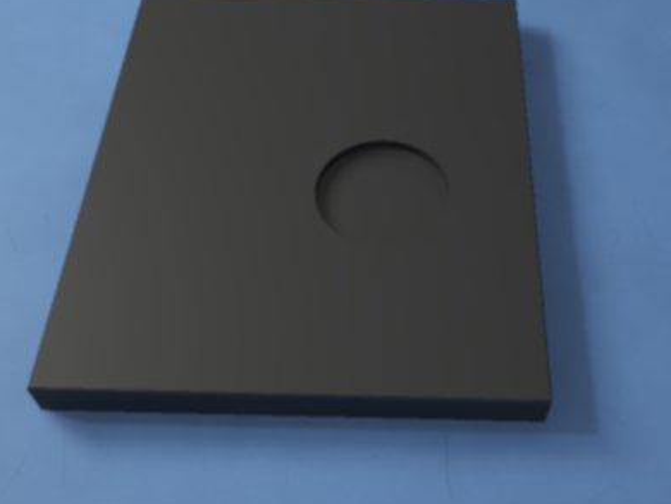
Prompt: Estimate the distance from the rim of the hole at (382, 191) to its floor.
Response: 0.3cm

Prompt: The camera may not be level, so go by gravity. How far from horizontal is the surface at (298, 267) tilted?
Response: 0 deg

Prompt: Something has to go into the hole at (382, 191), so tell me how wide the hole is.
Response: 3.8cm

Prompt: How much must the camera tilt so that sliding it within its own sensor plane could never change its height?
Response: 34 deg

